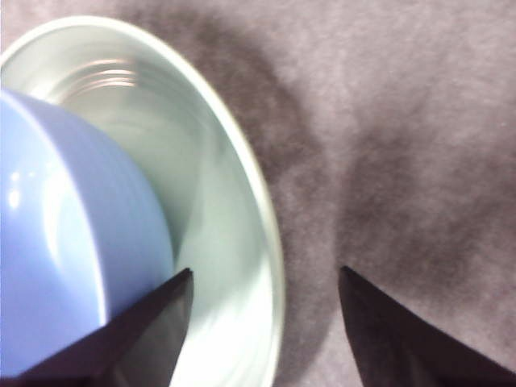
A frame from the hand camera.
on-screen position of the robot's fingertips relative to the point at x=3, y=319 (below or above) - above
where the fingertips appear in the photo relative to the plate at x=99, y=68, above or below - below
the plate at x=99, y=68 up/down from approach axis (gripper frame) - 6 cm up
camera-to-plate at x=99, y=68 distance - 16 cm
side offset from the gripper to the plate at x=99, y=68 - 7 cm to the left
